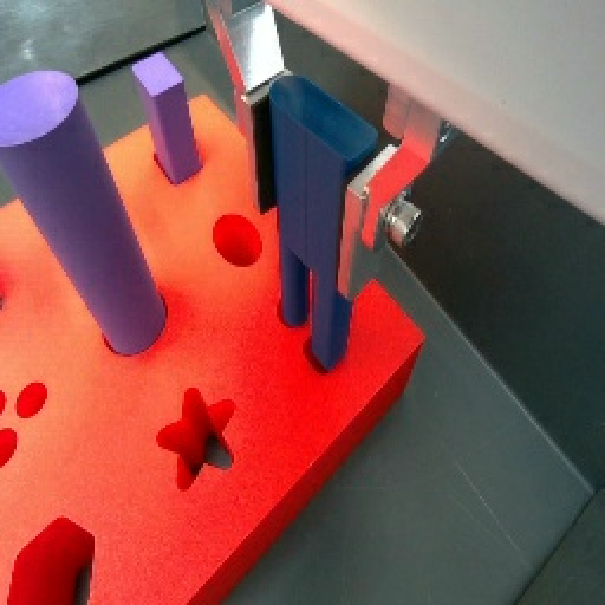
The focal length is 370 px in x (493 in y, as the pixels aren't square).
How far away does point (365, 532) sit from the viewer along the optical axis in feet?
0.658

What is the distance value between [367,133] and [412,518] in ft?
0.534

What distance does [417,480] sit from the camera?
8.34 inches

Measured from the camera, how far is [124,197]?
24.7 centimetres

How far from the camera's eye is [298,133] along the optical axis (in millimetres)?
120

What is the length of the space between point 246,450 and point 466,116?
5.49 inches

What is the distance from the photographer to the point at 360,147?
11.2 cm

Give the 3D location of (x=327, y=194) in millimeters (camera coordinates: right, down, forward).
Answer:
(11, -27, 124)

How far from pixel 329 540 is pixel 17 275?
0.216 m

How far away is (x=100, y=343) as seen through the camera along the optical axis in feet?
0.647

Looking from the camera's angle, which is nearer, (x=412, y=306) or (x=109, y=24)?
(x=412, y=306)

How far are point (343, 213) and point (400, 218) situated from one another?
0.023 meters

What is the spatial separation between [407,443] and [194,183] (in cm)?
18.7

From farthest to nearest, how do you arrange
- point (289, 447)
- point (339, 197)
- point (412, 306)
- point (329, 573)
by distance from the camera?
1. point (412, 306)
2. point (329, 573)
3. point (289, 447)
4. point (339, 197)

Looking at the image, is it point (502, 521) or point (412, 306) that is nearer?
point (502, 521)

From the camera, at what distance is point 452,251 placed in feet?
0.811

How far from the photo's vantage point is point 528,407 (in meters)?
0.228

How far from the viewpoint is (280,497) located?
0.162 metres

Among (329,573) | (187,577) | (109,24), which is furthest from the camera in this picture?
(109,24)

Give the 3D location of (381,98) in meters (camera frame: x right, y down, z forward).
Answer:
(0.062, -0.111, 0.266)

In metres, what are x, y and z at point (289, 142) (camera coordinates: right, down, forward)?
(-0.002, -0.041, 0.127)

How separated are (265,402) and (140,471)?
0.062 m
